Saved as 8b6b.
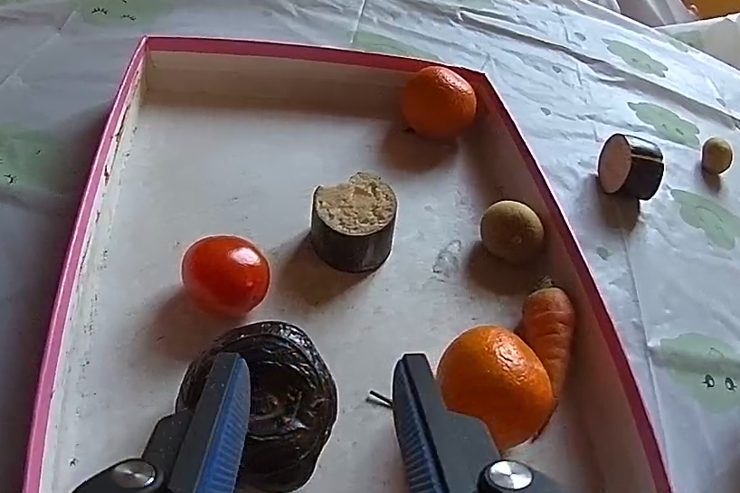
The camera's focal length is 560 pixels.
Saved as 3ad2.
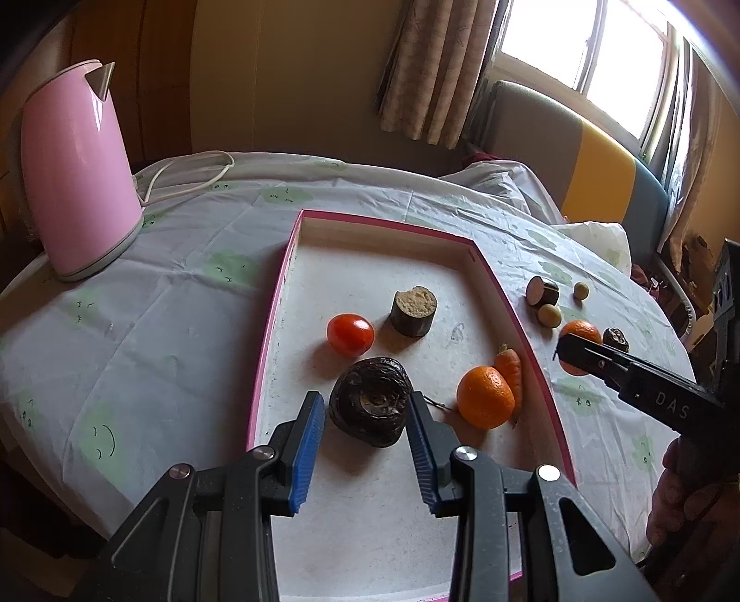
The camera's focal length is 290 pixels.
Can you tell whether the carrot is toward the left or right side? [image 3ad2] right
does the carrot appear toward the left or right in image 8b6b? right
